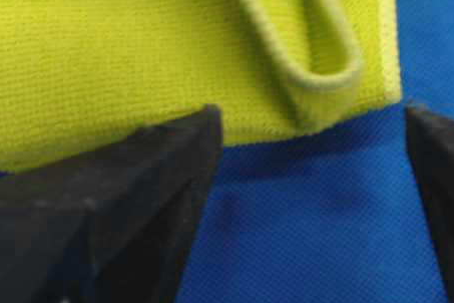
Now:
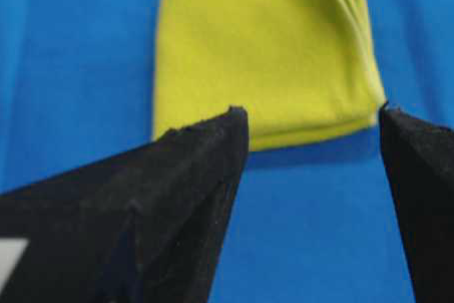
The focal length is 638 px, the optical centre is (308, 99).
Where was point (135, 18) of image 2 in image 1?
out of view
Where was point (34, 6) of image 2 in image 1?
out of view
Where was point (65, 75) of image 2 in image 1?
out of view
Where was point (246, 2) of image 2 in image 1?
out of view
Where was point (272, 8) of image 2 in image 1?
out of view
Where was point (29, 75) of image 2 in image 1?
out of view
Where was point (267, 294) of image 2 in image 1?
out of view
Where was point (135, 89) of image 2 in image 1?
out of view
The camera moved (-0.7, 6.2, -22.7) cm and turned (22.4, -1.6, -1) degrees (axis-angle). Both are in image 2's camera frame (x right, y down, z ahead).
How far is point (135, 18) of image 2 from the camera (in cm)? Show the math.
In image 1: out of view, so can't triangulate
Estimated depth ≈ 46.8 cm
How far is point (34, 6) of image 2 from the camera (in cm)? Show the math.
In image 1: out of view, so can't triangulate
Estimated depth ≈ 48.4 cm
